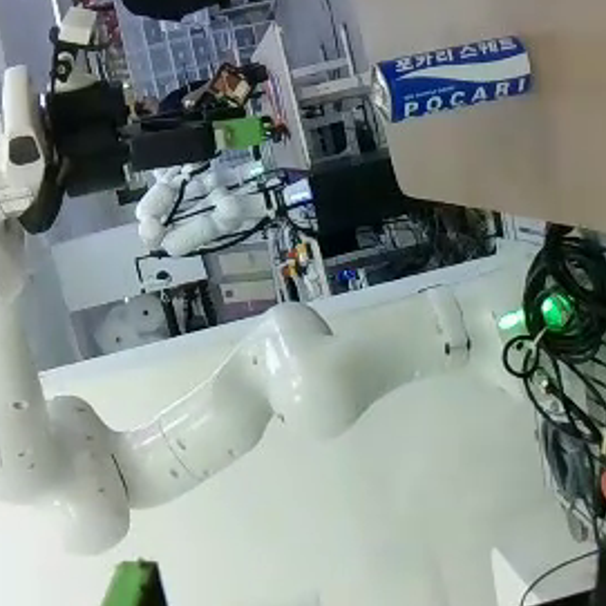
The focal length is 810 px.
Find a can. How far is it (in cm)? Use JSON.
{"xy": [466, 74], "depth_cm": 63.7}
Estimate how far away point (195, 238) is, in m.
3.47
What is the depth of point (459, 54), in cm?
63.7
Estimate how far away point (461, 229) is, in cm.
352.6
